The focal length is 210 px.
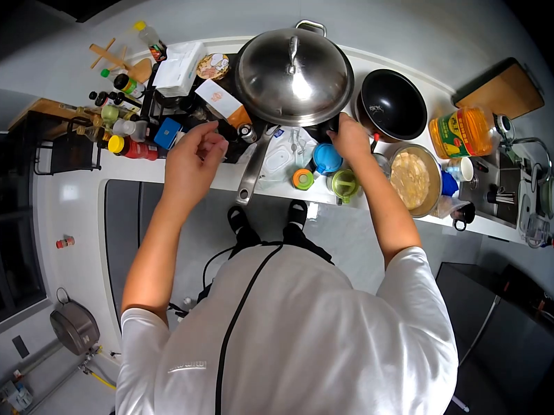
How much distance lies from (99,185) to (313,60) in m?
0.971

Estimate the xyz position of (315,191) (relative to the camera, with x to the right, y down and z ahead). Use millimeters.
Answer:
(124, -52, 675)

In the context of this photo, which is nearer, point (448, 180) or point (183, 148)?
point (183, 148)

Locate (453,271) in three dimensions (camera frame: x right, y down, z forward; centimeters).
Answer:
(171.2, 57.3, 144.0)

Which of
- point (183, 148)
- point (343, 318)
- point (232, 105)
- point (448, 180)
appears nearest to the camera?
point (343, 318)

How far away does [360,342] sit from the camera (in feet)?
0.630

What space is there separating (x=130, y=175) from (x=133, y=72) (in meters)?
0.580

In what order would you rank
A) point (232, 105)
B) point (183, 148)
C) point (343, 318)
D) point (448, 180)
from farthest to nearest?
1. point (448, 180)
2. point (232, 105)
3. point (183, 148)
4. point (343, 318)

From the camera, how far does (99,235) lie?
746 mm

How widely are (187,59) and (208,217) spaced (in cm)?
123.1

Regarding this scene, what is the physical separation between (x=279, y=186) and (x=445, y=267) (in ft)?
5.843

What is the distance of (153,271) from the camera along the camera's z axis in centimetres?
29.7

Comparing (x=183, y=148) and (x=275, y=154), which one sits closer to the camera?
(x=183, y=148)

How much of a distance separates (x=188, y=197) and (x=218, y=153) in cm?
8.7

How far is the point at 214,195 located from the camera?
5.043 feet

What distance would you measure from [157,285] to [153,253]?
57 mm

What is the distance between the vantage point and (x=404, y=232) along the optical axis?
36.5 centimetres

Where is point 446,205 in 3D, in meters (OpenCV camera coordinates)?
(0.586, -0.017, 0.559)

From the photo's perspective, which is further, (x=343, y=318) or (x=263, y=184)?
(x=263, y=184)

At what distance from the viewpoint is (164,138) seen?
0.531 metres

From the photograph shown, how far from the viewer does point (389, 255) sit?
0.395 m

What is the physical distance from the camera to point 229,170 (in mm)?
657

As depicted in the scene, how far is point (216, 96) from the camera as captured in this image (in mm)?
486
